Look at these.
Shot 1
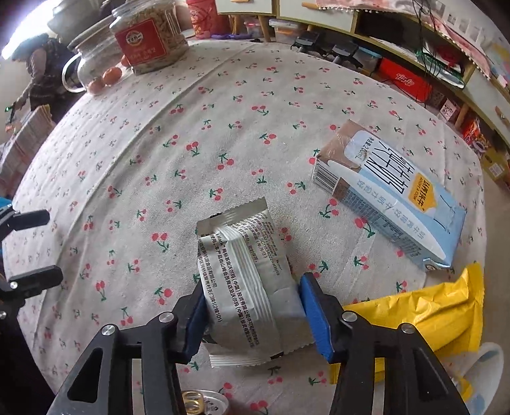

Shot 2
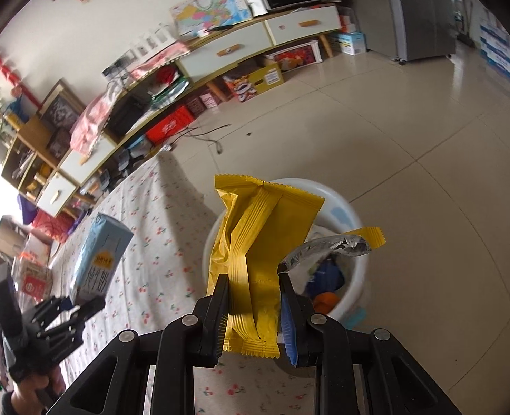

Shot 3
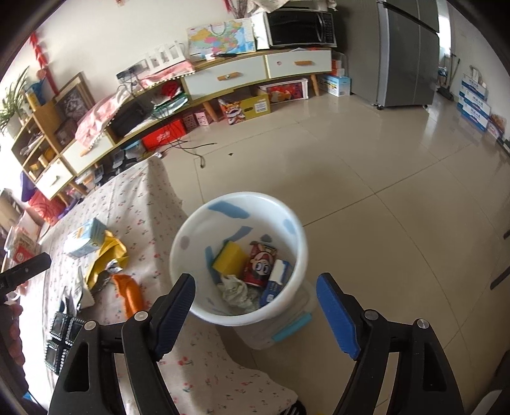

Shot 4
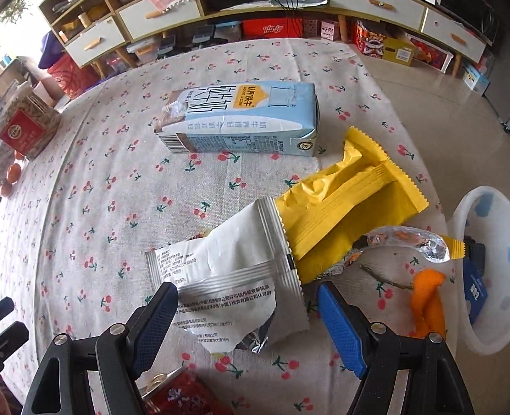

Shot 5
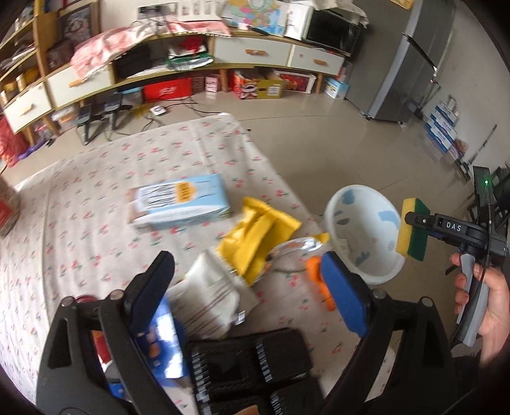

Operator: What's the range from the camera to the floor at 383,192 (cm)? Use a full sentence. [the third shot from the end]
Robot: The z-distance from the camera to the floor at 383,192 is 61.6 centimetres.
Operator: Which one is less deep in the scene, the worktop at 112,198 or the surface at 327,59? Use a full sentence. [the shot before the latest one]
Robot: Of the worktop at 112,198 and the surface at 327,59, nearest the camera position is the worktop at 112,198.
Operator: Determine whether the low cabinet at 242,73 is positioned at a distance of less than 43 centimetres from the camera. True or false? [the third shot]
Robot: False
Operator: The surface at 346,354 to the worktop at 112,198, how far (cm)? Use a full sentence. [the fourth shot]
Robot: The surface at 346,354 and the worktop at 112,198 sit about 20.8 centimetres from each other.
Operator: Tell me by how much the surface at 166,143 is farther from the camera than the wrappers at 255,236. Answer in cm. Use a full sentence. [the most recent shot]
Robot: The surface at 166,143 is farther from the camera than the wrappers at 255,236 by 9.5 centimetres.
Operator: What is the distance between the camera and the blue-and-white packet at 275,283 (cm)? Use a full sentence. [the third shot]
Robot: Relative to the camera, the blue-and-white packet at 275,283 sits at a depth of 32.8 centimetres.
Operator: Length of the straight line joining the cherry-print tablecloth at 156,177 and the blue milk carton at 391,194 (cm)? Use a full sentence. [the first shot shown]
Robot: A string stretched from the cherry-print tablecloth at 156,177 to the blue milk carton at 391,194 would measure 17.8 centimetres.
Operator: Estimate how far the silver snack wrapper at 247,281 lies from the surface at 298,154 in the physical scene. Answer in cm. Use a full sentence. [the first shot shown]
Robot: The distance of the surface at 298,154 from the silver snack wrapper at 247,281 is about 11.0 centimetres.
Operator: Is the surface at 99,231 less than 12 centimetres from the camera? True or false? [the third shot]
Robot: False
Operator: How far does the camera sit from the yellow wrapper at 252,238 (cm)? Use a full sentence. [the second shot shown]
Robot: The z-distance from the camera to the yellow wrapper at 252,238 is 11.4 centimetres.
